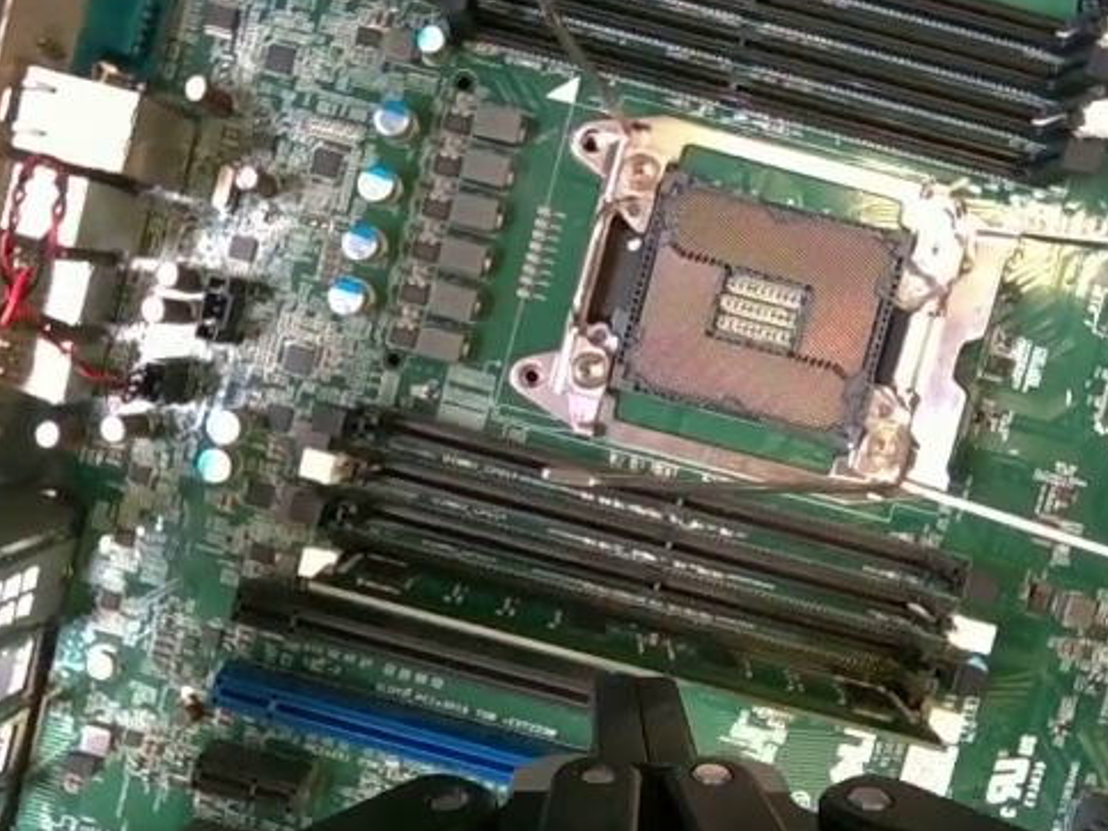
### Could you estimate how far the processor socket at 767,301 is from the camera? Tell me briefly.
Roughly 21.1 cm from the viewpoint.

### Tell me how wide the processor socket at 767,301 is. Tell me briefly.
Close to 5.8 cm.

